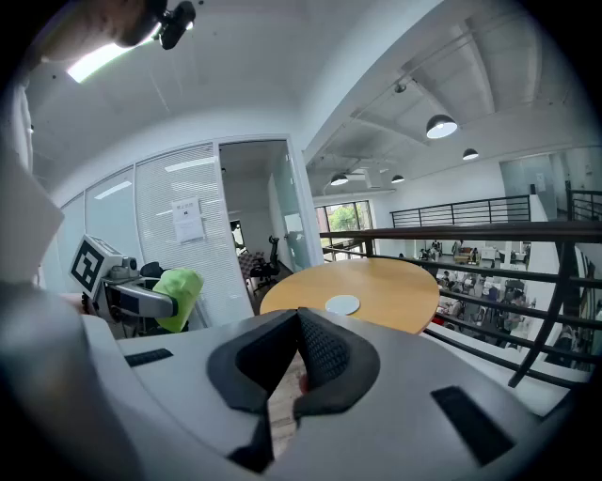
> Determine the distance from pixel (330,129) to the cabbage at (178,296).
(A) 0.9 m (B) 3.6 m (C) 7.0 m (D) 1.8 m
D
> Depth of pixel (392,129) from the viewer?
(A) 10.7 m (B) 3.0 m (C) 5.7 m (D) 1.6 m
B
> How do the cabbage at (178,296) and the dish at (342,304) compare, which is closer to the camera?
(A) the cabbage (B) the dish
A
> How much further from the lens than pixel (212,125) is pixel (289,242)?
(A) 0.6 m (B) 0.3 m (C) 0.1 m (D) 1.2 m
D
